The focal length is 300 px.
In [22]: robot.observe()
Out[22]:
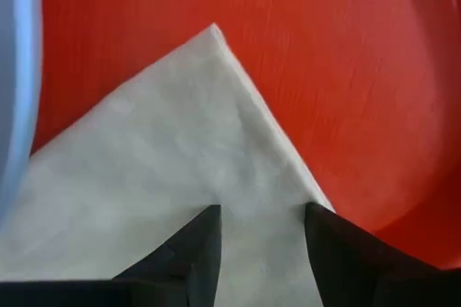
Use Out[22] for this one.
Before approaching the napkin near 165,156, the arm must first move 3.5 centimeters to the left and 2.3 centimeters up.
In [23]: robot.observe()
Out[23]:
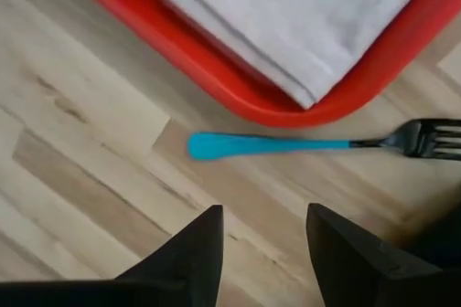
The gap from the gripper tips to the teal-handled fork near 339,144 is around 11.2 centimeters.
